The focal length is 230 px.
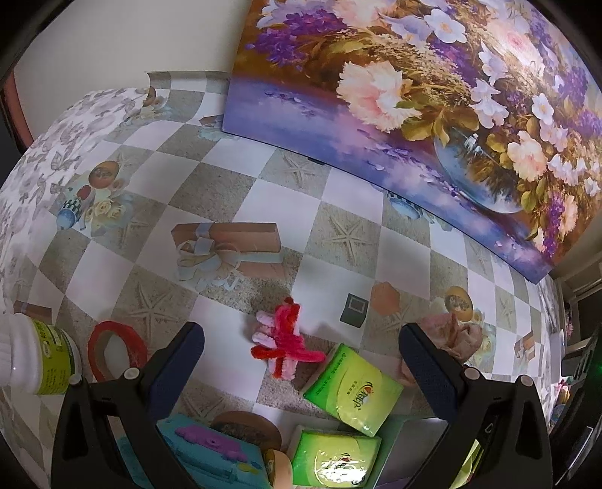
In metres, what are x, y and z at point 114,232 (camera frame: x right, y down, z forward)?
(-0.175, -0.024, 0.164)

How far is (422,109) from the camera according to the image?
0.564ft

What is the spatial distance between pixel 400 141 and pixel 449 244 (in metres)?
0.14

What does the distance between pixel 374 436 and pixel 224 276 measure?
0.556ft

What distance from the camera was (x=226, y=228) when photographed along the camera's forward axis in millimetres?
190

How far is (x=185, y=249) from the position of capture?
0.17m

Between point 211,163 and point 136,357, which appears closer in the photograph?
point 136,357

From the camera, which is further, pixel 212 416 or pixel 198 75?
pixel 198 75

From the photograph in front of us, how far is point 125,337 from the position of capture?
124 millimetres

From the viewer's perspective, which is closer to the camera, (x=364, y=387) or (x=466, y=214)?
(x=364, y=387)

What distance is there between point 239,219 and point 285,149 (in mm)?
109

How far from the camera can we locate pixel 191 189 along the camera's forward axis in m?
0.20

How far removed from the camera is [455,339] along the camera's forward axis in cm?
15.3

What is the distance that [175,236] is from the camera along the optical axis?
178mm

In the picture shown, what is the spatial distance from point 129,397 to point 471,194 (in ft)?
1.10

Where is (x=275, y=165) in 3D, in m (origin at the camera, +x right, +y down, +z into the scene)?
(-0.026, -0.099, 0.230)

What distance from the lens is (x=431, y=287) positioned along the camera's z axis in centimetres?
20.9
